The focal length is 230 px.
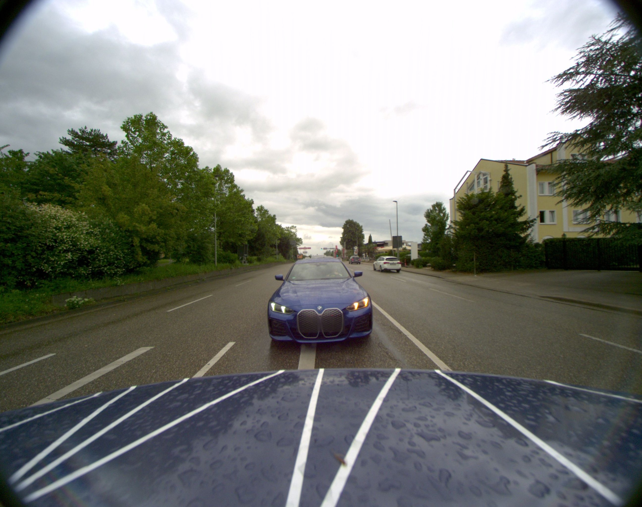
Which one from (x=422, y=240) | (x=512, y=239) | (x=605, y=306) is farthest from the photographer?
(x=422, y=240)

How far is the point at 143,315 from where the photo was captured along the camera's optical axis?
7.29m

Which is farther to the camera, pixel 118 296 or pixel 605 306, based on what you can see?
pixel 118 296

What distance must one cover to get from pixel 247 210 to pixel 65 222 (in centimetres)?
1764

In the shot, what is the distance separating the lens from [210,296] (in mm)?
10399

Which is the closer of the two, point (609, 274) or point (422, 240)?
point (609, 274)

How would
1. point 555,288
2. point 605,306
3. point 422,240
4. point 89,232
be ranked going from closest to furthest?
point 605,306
point 89,232
point 555,288
point 422,240

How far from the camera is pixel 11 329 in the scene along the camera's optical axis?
6.01 metres

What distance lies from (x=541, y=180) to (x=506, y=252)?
1722cm

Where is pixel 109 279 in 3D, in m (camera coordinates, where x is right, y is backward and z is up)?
(-9.76, -10.36, -1.07)

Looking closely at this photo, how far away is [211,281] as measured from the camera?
17.2m

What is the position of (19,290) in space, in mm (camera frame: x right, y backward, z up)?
(-10517, -7831, -1192)

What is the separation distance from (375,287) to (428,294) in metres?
2.64

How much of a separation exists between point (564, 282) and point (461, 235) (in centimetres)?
590

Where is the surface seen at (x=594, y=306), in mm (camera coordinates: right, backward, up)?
(8249, -6821, -1530)

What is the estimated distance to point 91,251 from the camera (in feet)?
29.6

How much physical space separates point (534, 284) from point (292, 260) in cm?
6836

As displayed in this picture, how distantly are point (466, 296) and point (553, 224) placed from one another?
84.3 ft

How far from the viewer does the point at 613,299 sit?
24.9 ft

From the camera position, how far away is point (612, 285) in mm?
9428

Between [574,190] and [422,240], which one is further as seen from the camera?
[422,240]

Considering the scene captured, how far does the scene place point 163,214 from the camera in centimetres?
1266

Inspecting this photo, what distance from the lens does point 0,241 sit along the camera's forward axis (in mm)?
6400
